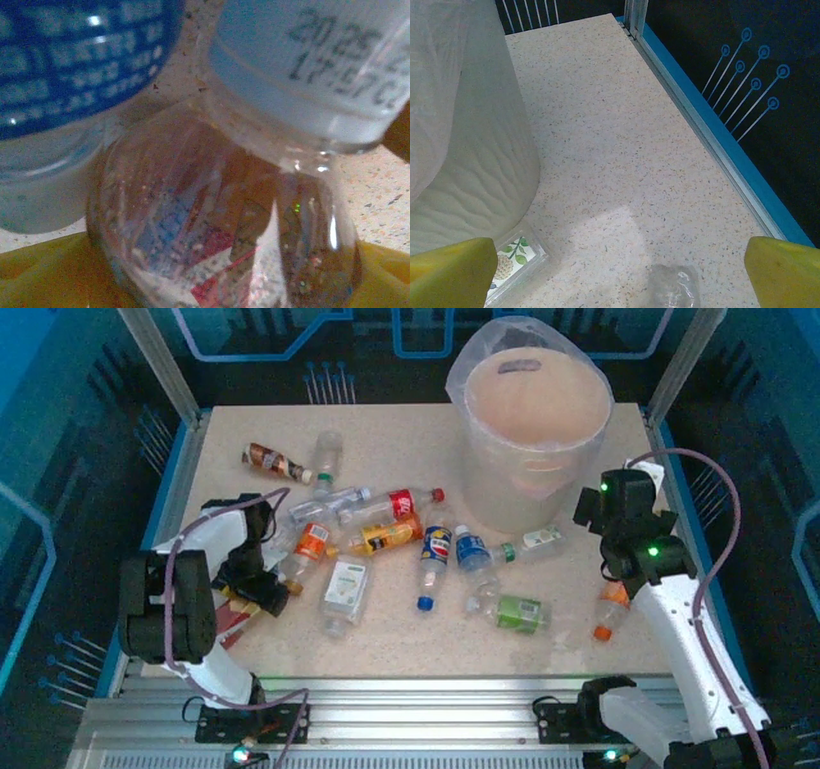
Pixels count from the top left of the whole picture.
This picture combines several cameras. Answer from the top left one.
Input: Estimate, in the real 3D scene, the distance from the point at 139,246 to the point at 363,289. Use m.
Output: 0.060 m
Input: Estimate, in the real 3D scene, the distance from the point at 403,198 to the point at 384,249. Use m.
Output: 0.040 m
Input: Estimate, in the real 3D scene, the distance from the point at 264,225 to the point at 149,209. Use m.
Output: 0.031 m
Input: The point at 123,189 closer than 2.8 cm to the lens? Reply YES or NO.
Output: NO
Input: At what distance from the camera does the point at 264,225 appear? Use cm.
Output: 6.8 cm
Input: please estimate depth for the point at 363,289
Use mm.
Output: 65 mm
